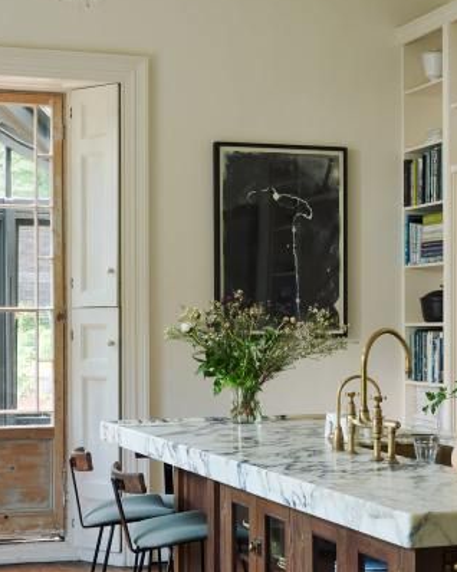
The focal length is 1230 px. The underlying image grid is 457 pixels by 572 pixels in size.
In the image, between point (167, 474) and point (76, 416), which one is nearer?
point (167, 474)

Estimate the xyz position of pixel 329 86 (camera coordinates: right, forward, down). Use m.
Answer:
(0.63, 7.63, -1.22)

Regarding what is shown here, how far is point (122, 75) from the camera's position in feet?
23.7

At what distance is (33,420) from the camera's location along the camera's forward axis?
742 centimetres

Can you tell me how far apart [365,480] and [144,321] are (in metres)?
4.07

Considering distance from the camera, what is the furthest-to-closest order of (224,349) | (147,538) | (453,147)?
1. (453,147)
2. (224,349)
3. (147,538)

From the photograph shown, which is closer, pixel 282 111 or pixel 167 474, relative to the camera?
pixel 167 474

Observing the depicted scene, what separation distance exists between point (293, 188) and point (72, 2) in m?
1.68

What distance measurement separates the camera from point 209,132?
739 cm

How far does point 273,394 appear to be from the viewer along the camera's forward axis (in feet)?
24.5

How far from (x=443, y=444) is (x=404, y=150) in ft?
12.6

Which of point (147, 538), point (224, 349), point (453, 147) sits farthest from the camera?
point (453, 147)

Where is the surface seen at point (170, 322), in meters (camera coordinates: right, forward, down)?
(-0.34, 7.25, 0.22)

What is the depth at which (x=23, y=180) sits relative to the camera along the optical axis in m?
7.45

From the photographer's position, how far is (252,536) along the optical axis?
144 inches

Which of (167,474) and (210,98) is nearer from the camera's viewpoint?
(167,474)

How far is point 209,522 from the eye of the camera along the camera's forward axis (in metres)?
4.10

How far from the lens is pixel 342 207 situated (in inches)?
299

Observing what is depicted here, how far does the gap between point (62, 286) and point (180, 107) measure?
1285 mm

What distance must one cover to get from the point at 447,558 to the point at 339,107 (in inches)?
205

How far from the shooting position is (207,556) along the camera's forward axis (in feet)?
13.6

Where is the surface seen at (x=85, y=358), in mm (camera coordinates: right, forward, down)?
(-844, 7290, 431)

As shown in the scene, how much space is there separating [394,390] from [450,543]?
16.6ft
